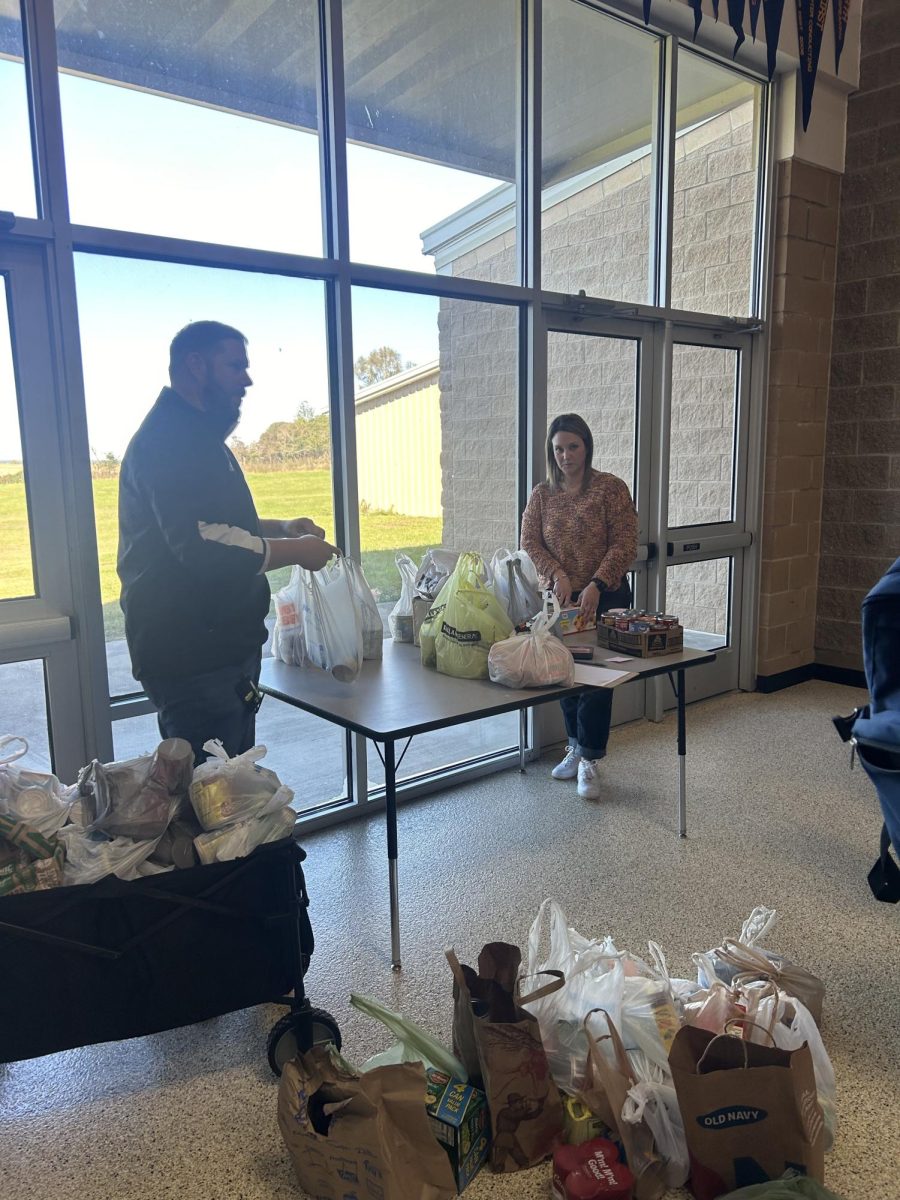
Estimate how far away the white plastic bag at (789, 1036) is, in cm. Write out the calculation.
Endpoints: (745, 982), (836, 1135)
Actual size ≈ 33.9 cm
Size in the image = √((836 - 745)² + (1135 - 982)²) = 178 px
Focal length ≈ 870 px
Distance = focal length · actual size / size in the image = 870 · 33.9 / 178 = 165.7 cm
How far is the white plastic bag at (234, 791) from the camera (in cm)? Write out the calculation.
Endpoints: (188, 794), (293, 794)
Actual size ≈ 21.6 cm
Size in the image = 293 - 188 = 105 px
Distance = focal length · actual size / size in the image = 870 · 21.6 / 105 = 179.0 cm
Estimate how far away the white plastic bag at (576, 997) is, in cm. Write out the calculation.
Endpoints: (565, 916), (557, 1085)
Actual size ≈ 33.6 cm
Size in the image = √((565 - 557)² + (1085 - 916)²) = 169 px
Distance = focal length · actual size / size in the image = 870 · 33.6 / 169 = 173.0 cm
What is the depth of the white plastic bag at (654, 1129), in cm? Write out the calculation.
Endpoints: (646, 1081), (666, 1191)
Actual size ≈ 20.2 cm
Size in the image = √((666 - 646)² + (1191 - 1081)²) = 112 px
Distance = focal length · actual size / size in the image = 870 · 20.2 / 112 = 156.9 cm
